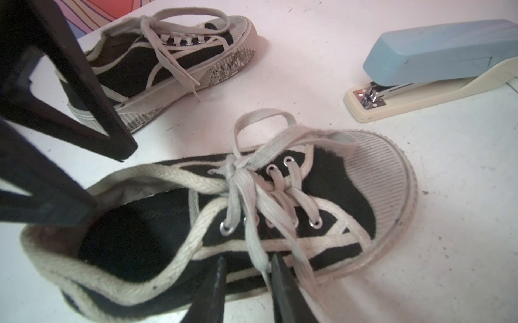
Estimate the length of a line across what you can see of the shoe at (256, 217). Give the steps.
Actual size ≈ 23.2 cm
Edge pixels: (68, 301), (402, 152)
Size in pixels = sqrt((402 - 68)^2 + (301 - 152)^2) = 366 px
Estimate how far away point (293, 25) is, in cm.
29.8
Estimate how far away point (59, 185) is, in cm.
7.6
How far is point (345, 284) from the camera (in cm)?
12.9
